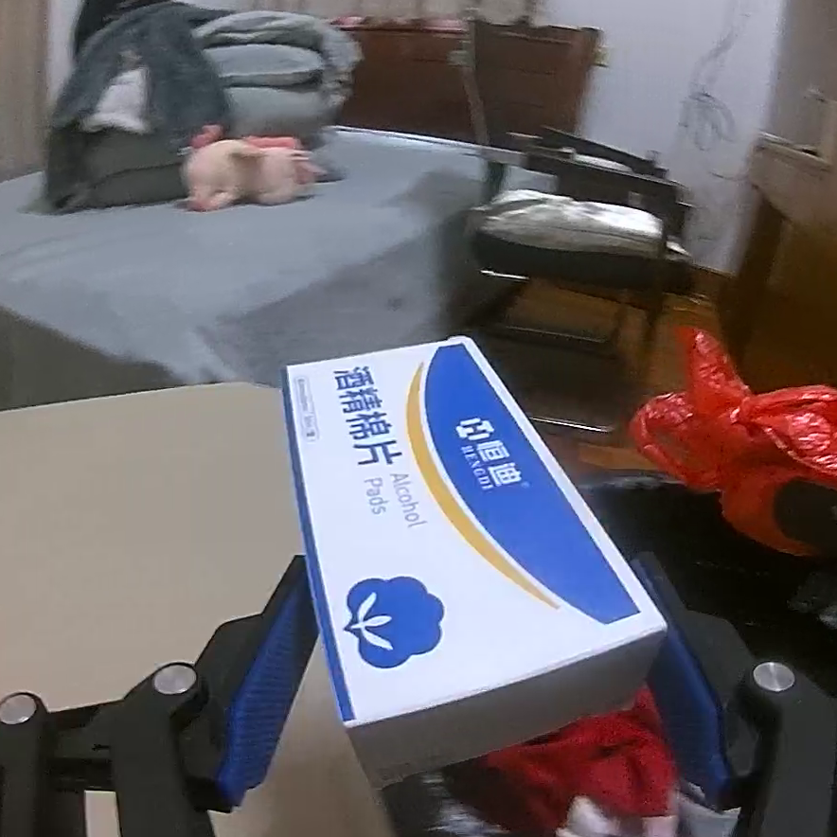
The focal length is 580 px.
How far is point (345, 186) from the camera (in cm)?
134.8
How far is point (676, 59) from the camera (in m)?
1.945
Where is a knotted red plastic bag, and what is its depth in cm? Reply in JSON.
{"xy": [717, 436], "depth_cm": 17.5}
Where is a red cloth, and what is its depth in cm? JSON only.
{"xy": [612, 760], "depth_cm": 31.1}
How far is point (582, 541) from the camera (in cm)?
10.3
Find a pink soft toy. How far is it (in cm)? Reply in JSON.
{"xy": [222, 170], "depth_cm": 109.7}
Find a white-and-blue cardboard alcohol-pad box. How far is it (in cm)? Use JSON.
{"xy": [480, 611], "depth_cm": 9.1}
